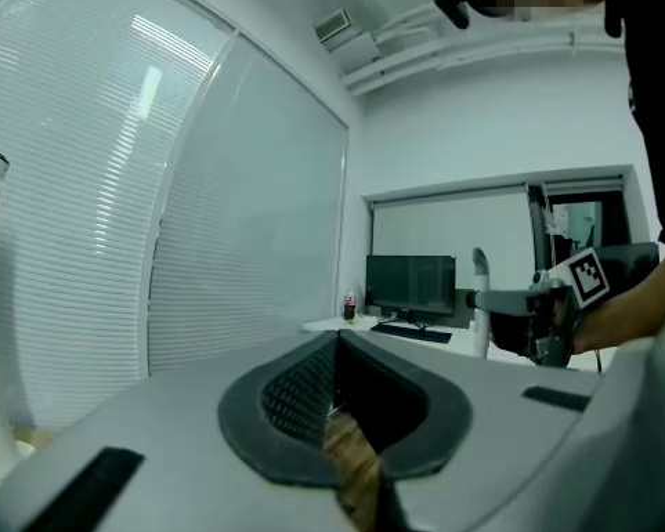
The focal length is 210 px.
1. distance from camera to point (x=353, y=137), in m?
The distance from the camera to point (x=353, y=137) is 1.557m.
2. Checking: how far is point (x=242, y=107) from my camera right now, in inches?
The depth of point (x=242, y=107) is 31.5in.
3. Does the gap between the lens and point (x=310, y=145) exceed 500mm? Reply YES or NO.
YES
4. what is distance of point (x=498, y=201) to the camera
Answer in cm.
The range from the camera to point (x=498, y=201) is 115.0cm.
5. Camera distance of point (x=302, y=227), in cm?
From where the picture was taken, point (x=302, y=227) is about 119.7cm away.
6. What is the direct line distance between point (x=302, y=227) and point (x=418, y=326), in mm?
Going straight from point (x=302, y=227) to point (x=418, y=326) covers 907mm.
